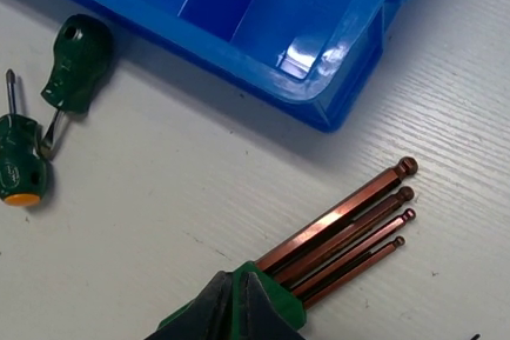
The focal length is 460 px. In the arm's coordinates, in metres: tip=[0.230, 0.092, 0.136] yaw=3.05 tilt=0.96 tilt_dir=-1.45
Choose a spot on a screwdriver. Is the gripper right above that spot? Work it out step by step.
Screwdriver: at (84, 45)
Where the gripper would land: (303, 269)
Gap right in the image ~ -0.134 m
Gap up in the image ~ 0.135 m
Image right, in the arm's axes = (cos(yaw), sin(yaw)) = (cos(3.05), sin(3.05)) = (-0.996, 0.091)
Image up, in the arm's axes = (-sin(yaw), cos(yaw)) = (-0.091, -0.996)
Move = gap right * image right + gap up * image up = -0.134 * (-0.996, 0.091) + 0.135 * (-0.091, -0.996) = (0.121, -0.147) m
New position = tip + move = (0.230, 0.092) + (0.121, -0.147) = (0.351, -0.055) m
Distance to move = sqrt(0.121**2 + (-0.147)**2) = 0.190 m
Lined up (within 0.02 m)? 0.190 >= 0.02, so no
